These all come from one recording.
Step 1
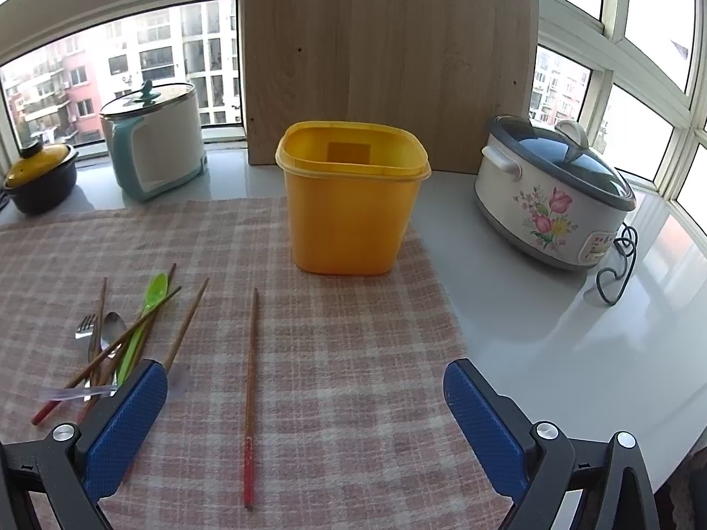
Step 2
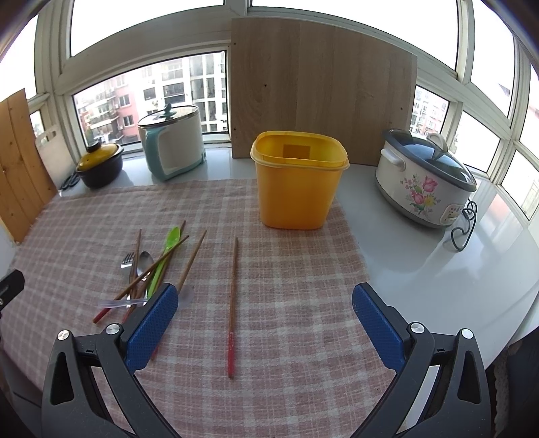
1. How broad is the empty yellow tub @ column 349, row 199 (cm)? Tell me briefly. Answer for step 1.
12.1 cm wide.
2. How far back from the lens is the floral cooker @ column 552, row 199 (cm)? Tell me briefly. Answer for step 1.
Somewhere near 31.9 cm.
